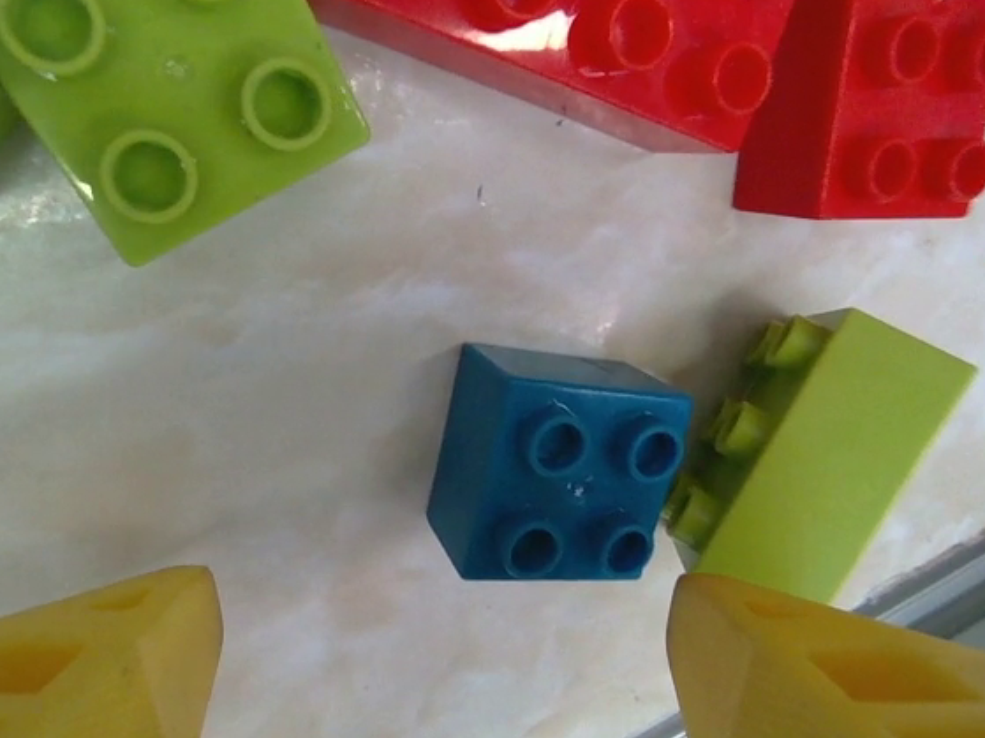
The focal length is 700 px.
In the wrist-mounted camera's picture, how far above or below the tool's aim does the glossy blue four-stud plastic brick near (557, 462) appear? 0.6 inches up.
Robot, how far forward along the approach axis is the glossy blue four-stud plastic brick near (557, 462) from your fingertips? 0.5 inches.
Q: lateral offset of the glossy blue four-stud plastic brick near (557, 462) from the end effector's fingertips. 0.6 inches right.
